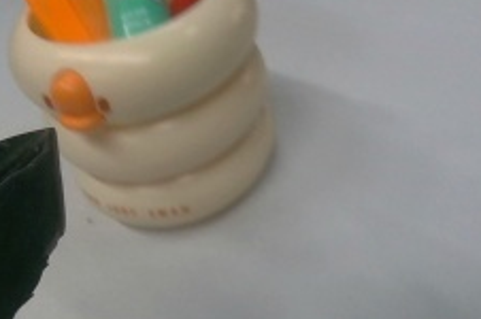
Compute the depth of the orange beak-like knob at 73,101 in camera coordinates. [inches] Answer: 6.1 inches
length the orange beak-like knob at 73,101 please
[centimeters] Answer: 2.1 centimeters
